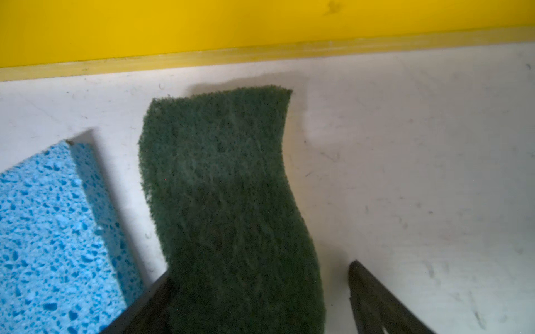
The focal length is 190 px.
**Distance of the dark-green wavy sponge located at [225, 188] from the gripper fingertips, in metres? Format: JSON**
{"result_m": 0.048}

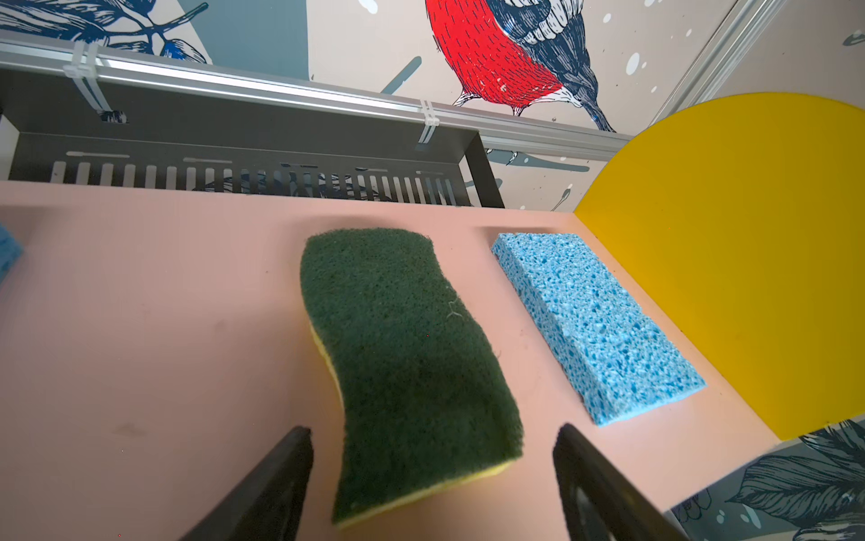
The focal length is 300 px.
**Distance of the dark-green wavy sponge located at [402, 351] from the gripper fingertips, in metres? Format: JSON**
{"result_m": 0.030}

